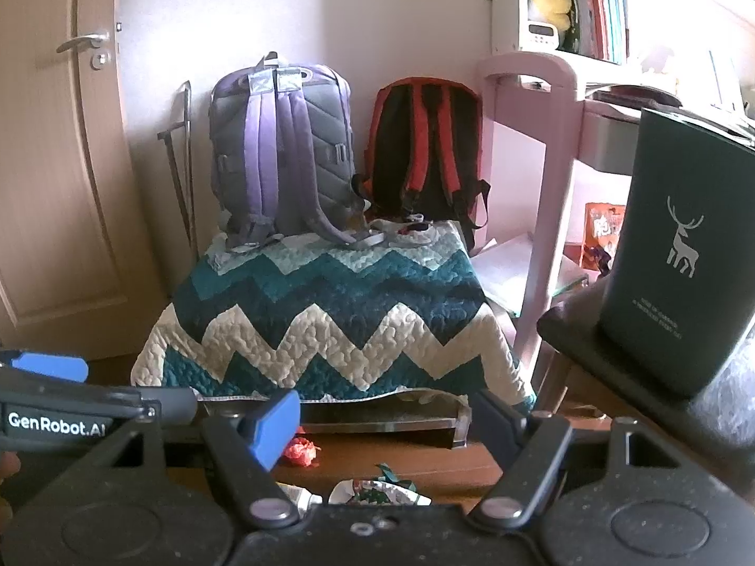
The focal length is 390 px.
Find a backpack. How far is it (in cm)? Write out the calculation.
Position in the image: (423, 152)
Endpoints: (367, 147), (479, 169)
Size in pixels = √((479 − 367)² + (169 − 147)²) = 114 px
Actual size ≈ 27.1 cm
Depth = focal length × actual size ÷ size in pixels = 390 × 27.1 ÷ 114 = 92.7 cm
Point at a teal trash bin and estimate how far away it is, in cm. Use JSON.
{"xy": [715, 202], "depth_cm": 26.2}
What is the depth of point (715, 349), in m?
0.313
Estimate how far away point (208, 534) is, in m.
0.047
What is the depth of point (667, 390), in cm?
38.4
